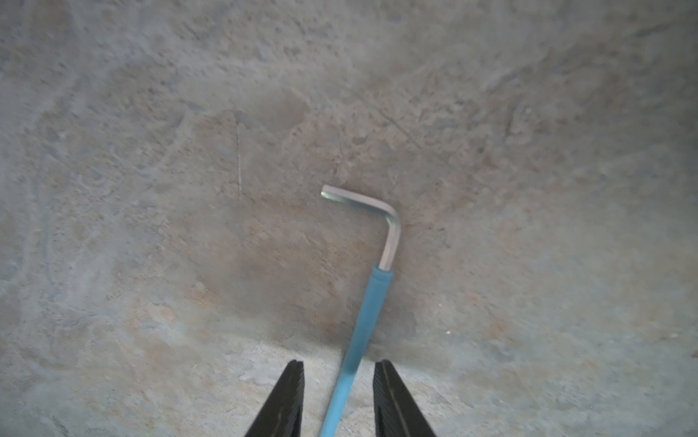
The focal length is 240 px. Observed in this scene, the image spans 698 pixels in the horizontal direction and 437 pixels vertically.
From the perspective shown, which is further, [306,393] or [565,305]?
[306,393]

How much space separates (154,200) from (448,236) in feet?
0.347

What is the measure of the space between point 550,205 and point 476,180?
0.024 m

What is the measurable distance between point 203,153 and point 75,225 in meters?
0.066

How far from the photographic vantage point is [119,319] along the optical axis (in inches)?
4.41

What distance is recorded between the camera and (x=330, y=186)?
0.260ft

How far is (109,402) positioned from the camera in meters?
0.133

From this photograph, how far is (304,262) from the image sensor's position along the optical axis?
9.1 centimetres

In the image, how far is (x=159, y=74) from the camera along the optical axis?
0.076 m

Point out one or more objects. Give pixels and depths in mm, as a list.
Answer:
- hex key (362, 321): 93 mm

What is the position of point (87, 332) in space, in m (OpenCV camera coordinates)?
(-0.122, 0.047, 0.117)

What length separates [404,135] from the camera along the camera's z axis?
74 mm

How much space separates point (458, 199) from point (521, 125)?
25 mm

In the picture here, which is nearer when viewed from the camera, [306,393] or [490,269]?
[490,269]

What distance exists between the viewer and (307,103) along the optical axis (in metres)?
0.074

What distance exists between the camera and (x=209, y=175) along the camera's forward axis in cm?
8.5

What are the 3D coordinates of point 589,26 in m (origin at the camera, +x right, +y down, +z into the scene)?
(0.062, -0.047, 0.061)
